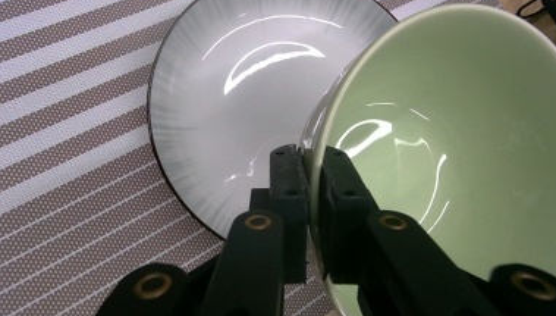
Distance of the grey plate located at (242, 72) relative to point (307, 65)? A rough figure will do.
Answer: 53 mm.
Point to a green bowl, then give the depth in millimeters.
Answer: (448, 160), 186 mm
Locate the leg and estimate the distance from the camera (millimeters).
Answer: Not in this picture.
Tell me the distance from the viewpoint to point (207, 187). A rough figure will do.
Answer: 203 mm.
